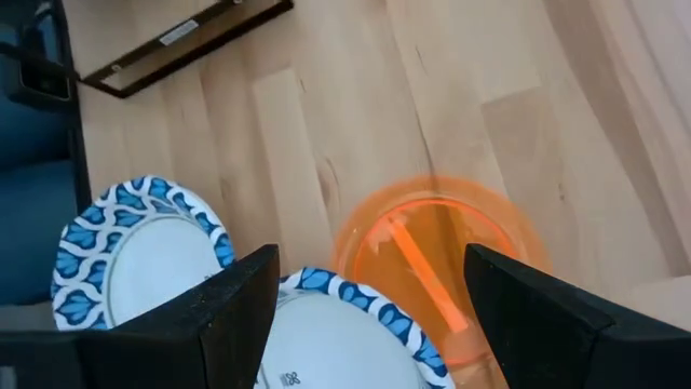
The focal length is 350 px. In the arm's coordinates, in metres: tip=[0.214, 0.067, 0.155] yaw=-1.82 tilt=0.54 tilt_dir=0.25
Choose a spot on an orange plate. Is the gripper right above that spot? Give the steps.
Orange plate: pixel (454, 259)
Spot straight below the gripper: (416, 244)
Offset right in the picture ~ 0.026 m
Offset up in the picture ~ -0.011 m
Picture right, in the arm's axes = (cos(yaw), sin(yaw)) = (cos(-1.82), sin(-1.82)) = (-0.247, -0.969)
Picture up, in the arm's axes = (-sin(yaw), cos(yaw)) = (0.969, -0.247)
Move = offset right * picture right + offset up * picture up = 0.026 * (-0.247, -0.969) + (-0.011) * (0.969, -0.247) = (-0.017, -0.022) m
New position = tip + move = (0.214, 0.067) + (-0.017, -0.022) = (0.197, 0.045) m
Distance to move = sqrt((-0.017)**2 + (-0.022)**2) = 0.028 m
Lined up (within 0.02 m)? 0.028 >= 0.02, so no
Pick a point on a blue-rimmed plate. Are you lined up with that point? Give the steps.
Blue-rimmed plate: pixel (324, 346)
Spot straight below the gripper: (416, 244)
Offset right in the picture ~ -0.071 m
Offset up in the picture ~ -0.079 m
Picture right, in the arm's axes = (cos(yaw), sin(yaw)) = (cos(-1.82), sin(-1.82)) = (-0.247, -0.969)
Picture up, in the arm's axes = (-sin(yaw), cos(yaw)) = (0.969, -0.247)
Move = offset right * picture right + offset up * picture up = -0.071 * (-0.247, -0.969) + (-0.079) * (0.969, -0.247) = (-0.059, 0.088) m
New position = tip + move = (0.214, 0.067) + (-0.059, 0.088) = (0.155, 0.155) m
Distance to move = sqrt((-0.059)**2 + 0.088**2) = 0.106 m
Lined up (within 0.02 m)? 0.106 >= 0.02, so no
